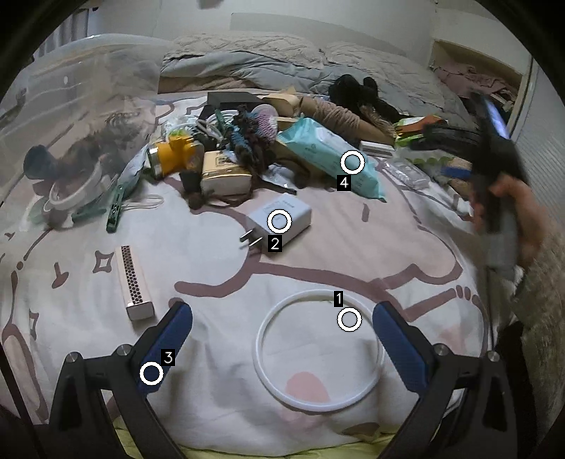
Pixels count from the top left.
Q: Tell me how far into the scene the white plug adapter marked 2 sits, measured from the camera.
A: 17.1 centimeters.
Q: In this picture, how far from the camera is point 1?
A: 13.1 centimeters.
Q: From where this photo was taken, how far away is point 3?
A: 6.1 centimeters.
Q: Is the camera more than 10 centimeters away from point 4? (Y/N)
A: Y.
